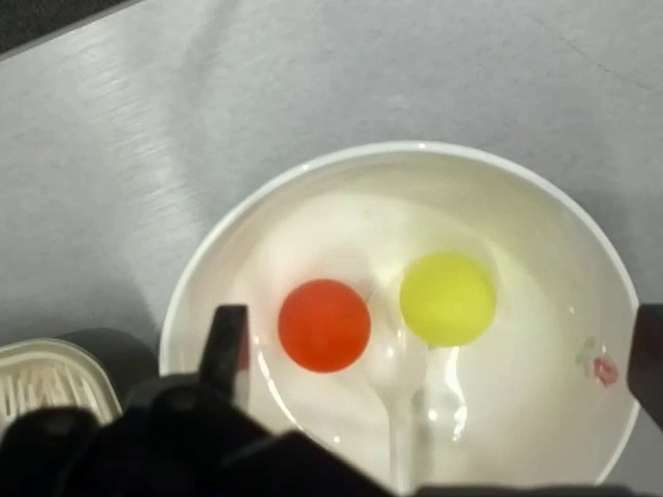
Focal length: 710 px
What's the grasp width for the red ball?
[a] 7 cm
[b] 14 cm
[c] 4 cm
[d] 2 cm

[c] 4 cm

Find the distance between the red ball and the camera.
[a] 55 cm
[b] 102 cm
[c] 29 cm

[c] 29 cm

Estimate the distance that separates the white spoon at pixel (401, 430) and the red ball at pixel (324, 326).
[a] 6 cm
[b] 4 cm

[a] 6 cm

